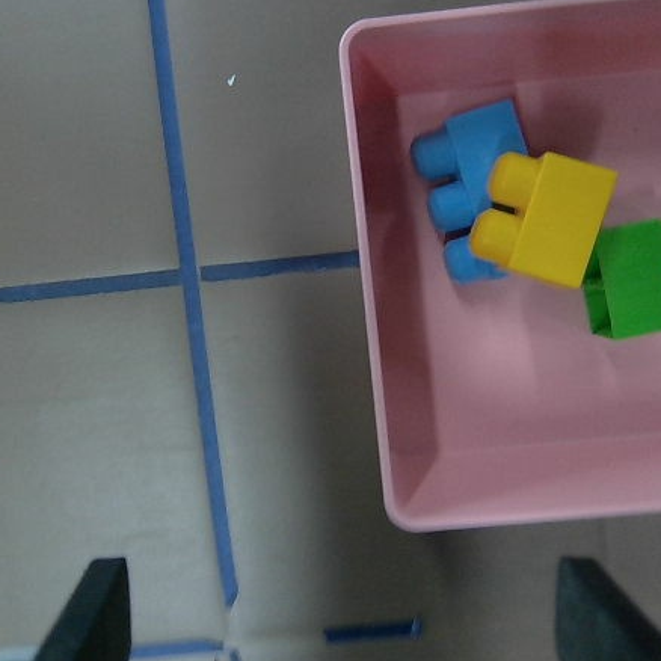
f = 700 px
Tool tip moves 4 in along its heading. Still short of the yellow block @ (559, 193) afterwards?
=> Yes.
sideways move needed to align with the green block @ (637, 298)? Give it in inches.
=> 6.9 to the right
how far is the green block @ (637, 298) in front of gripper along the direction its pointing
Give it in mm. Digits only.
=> 232
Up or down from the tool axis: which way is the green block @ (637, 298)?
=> up
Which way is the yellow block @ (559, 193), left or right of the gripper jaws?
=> right
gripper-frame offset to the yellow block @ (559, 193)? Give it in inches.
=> 4.7 to the right / 3.8 up / 8.1 forward
